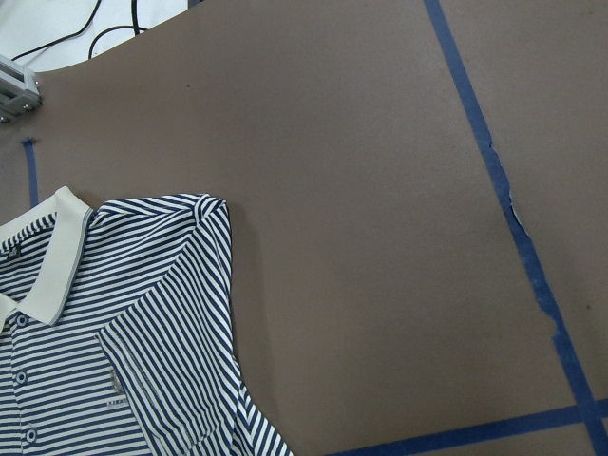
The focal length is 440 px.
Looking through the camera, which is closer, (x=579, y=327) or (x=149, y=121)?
(x=579, y=327)

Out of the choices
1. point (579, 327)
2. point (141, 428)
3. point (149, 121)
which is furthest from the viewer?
point (149, 121)

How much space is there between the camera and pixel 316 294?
327mm

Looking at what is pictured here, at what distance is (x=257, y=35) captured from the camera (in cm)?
38.5

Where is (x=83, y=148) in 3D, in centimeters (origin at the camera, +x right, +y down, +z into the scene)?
(-21.5, -7.5, 42.5)

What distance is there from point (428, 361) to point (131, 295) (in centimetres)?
24.5

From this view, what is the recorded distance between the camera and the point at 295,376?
12.63 inches

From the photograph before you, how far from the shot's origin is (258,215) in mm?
354

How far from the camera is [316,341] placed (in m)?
0.320

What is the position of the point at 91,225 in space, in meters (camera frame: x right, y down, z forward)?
(-0.188, -0.001, 0.387)

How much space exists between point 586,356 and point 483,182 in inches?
4.94

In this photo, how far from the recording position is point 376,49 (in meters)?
0.347

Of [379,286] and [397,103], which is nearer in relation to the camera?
[379,286]

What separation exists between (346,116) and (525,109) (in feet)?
0.418

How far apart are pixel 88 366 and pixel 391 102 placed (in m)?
0.331

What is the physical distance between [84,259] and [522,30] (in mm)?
402

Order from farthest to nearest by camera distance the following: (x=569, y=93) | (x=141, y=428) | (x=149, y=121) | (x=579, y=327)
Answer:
(x=149, y=121), (x=141, y=428), (x=569, y=93), (x=579, y=327)

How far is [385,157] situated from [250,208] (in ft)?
0.377

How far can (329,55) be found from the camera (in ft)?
1.181

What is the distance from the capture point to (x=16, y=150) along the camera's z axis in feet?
1.481

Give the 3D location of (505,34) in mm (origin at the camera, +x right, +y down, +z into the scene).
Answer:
(145, -139, 318)

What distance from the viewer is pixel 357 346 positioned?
1.016 ft

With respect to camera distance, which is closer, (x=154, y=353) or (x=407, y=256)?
(x=407, y=256)
